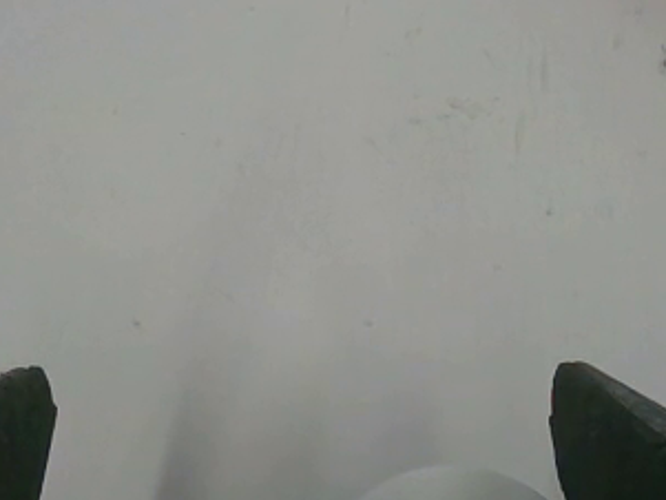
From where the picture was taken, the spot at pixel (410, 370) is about 9 inches away.
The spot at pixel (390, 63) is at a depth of 11 inches.
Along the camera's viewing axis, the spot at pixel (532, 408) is 8 inches out.
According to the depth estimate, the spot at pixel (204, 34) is 11 inches from the camera.
